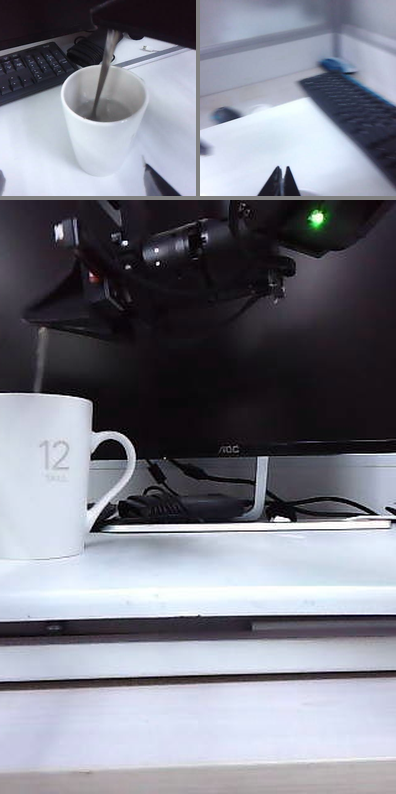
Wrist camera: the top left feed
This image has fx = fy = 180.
What depth would a depth sensor at the camera report for the keyboard located at 1,77? Measure in cm. Leave out the unit. 33.8
How far does the spot at pixel 58,9 lie from the point of view of this shot? Measure in cm. Leave out the unit. 30.4
From the camera's point of view, is the spot at pixel 100,160 more than 40 cm away? Write 1 for yes and 0 for no. 0
What is the range offset of the spot at pixel 74,71 behind the spot at pixel 97,132? Measure in cm. Leave out the unit. 19.8
In this picture, how far from the camera is the spot at pixel 86,157? Measure in cm. Leave out the unit. 20.3
I need to know if the spot at pixel 52,66 is closer than 20 cm to the camera. Write 1 for yes and 0 for no. 0
How far away does the spot at pixel 134,65 sit from the point where this was shot? Measure in cm. Leave out the unit. 40.3
